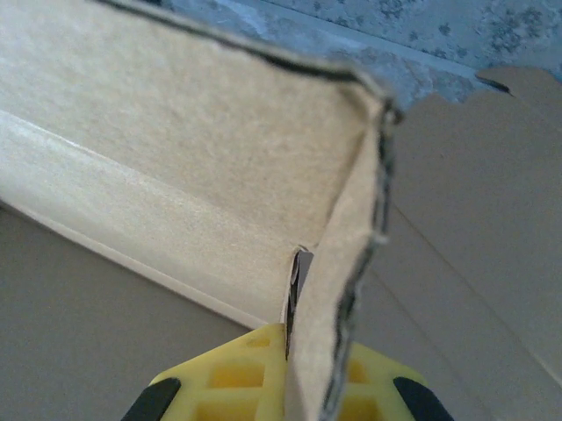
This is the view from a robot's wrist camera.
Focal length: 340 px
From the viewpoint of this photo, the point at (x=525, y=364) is 24.3 cm away.
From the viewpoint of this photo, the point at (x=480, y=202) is 29.0 cm away.
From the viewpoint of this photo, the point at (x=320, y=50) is 36.6 cm away.
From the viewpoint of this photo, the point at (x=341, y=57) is 35.9 cm away.
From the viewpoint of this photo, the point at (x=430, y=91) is 33.6 cm away.
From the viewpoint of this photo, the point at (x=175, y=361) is 26.3 cm away.
